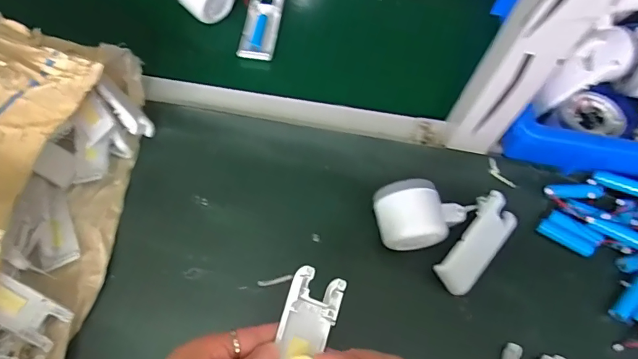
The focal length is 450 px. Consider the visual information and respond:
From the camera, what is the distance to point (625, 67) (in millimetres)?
531

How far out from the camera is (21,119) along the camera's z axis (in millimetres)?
395

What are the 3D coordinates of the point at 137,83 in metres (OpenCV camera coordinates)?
(-0.209, -0.109, 0.501)

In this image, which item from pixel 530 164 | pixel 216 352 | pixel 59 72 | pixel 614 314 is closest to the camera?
pixel 216 352

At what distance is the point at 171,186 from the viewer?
0.465 m

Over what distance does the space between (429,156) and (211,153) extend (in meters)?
0.232

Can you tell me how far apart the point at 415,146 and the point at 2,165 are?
0.409m

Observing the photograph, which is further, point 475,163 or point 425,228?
point 475,163

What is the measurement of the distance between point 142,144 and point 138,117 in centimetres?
3.0

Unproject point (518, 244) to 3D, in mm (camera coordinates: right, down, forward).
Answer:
(192, 64, 466)

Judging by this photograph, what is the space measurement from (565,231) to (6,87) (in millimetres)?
544

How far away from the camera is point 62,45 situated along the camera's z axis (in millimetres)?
441

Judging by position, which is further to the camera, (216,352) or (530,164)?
(530,164)

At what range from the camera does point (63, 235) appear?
438 mm

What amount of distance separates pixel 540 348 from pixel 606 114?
0.770 ft

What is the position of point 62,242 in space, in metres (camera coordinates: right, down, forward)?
(-0.262, 0.065, 0.435)

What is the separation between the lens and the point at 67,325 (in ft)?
1.294

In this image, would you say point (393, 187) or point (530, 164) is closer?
point (393, 187)

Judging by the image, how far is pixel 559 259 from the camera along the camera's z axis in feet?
1.532

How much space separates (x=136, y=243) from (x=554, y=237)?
41.4 centimetres

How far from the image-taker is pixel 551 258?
1.526 feet

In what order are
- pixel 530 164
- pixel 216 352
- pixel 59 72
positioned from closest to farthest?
pixel 216 352
pixel 59 72
pixel 530 164

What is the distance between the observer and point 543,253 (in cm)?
46.5
